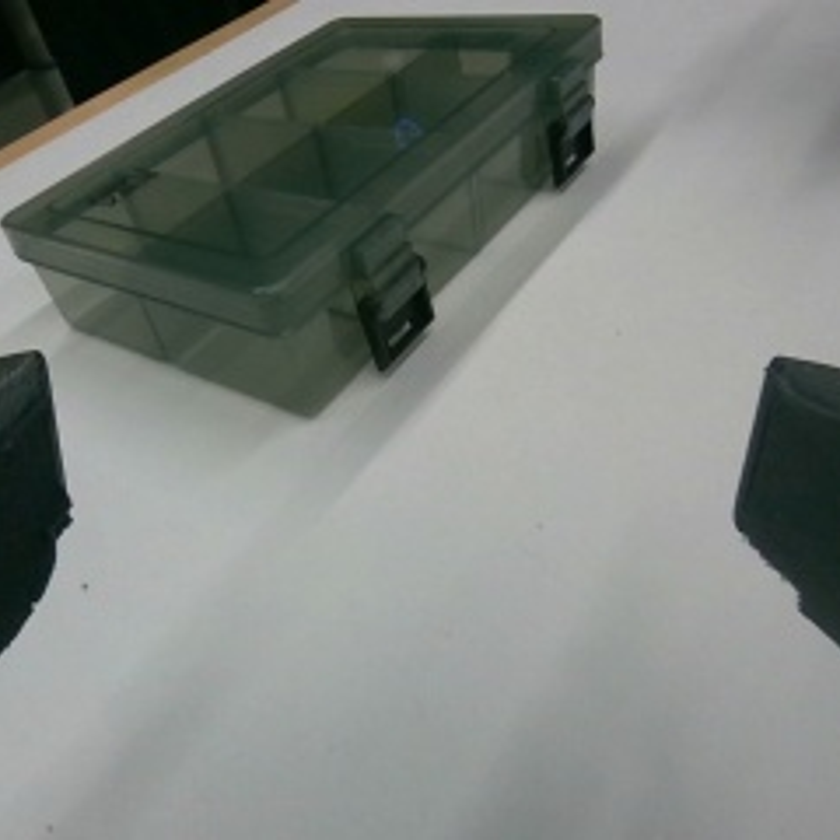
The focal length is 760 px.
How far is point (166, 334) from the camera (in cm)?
24.2
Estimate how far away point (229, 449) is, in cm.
22.1
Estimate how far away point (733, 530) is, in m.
0.167
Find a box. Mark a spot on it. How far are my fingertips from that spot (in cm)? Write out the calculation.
Where the fingertips would meet: pixel (413, 433), depth ≈ 11.2 cm
Box: pixel (313, 232), depth ≈ 20.8 cm
Ahead = object depth − fingertip depth = 20.8 − 11.2 = 9.6 cm
Right of the fingertips ≈ -1.9 cm
Down from the fingertips ≈ -5.3 cm
Distance = √(ahead² + right² + down²) = √(9.6² + (-1.9)² + (-5.3)²) = 11.1 cm
